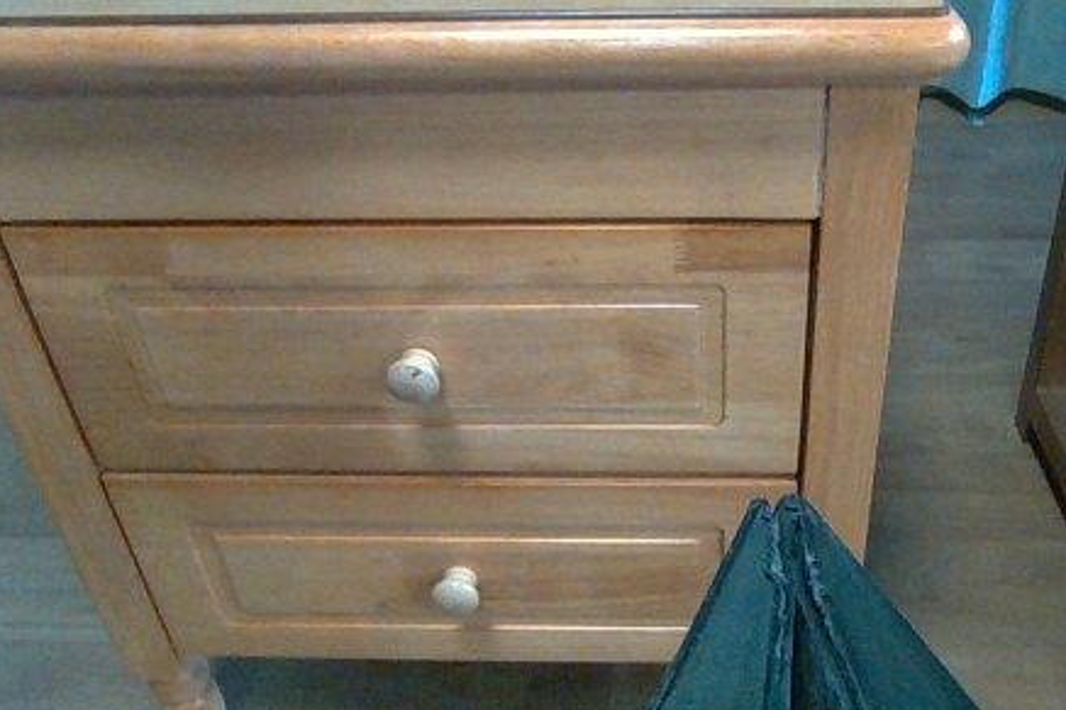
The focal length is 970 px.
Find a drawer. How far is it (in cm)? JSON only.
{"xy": [640, 347], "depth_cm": 46.0}
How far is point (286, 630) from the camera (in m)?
0.575
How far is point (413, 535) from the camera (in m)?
0.530
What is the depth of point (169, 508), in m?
0.523
